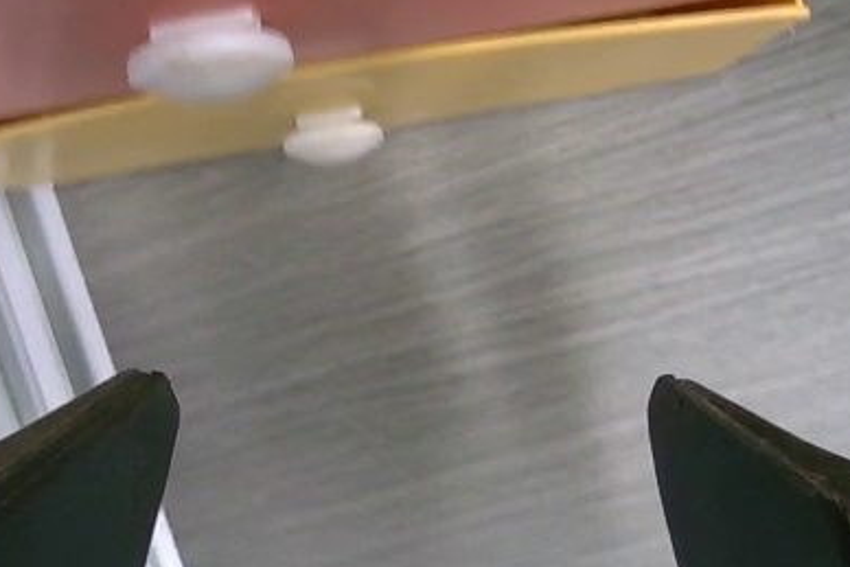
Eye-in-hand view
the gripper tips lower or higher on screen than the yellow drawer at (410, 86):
lower
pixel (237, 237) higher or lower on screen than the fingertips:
higher
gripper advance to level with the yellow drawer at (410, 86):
6 centimetres
